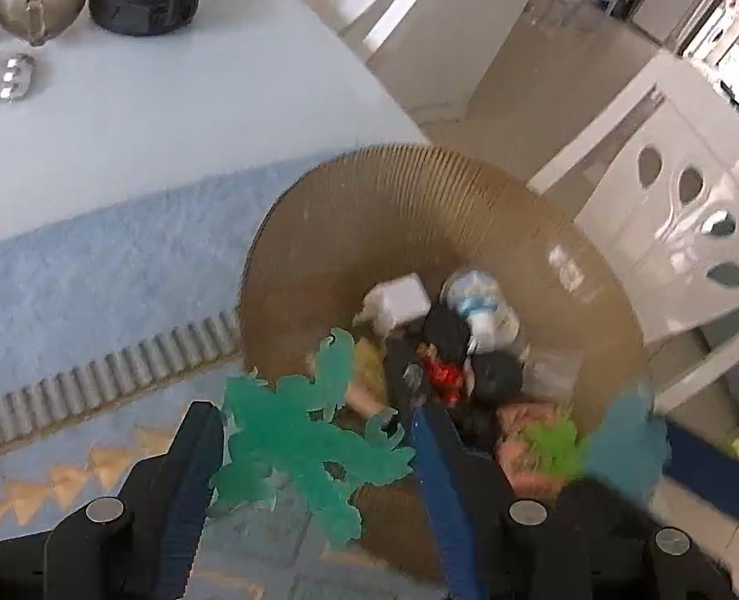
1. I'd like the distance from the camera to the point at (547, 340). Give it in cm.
34.7 cm
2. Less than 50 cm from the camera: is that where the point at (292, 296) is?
Yes
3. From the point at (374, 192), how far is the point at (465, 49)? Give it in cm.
139.9 cm
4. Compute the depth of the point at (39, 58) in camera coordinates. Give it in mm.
339 mm
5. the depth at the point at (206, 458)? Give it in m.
0.099 m
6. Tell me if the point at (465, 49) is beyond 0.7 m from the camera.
Yes
